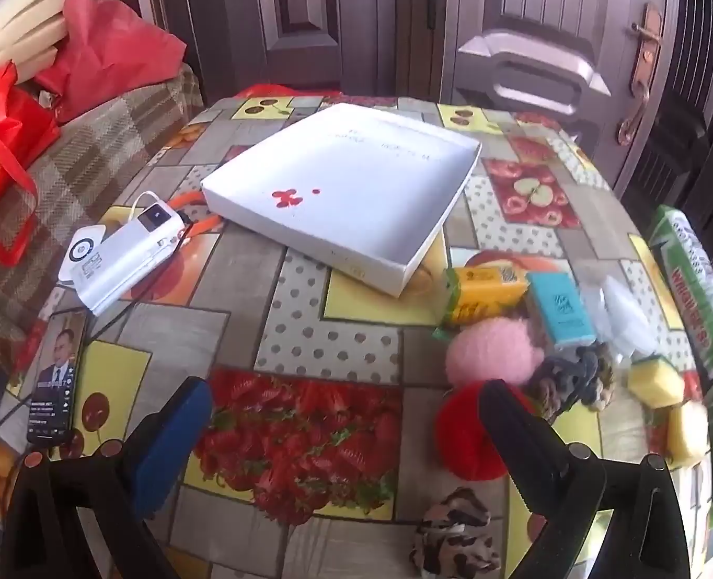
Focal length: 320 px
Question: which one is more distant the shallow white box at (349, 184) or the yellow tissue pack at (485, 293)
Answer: Looks like the shallow white box.

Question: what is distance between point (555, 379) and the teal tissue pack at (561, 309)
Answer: Estimated: 59 millimeters.

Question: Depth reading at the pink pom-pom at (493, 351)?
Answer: Estimated at 212 millimeters.

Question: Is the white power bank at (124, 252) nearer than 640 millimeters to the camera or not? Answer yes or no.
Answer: Yes

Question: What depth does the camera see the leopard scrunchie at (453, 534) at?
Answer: Maybe 139 millimeters.

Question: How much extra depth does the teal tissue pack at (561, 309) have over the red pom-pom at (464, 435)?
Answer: I'd say 54 millimeters.

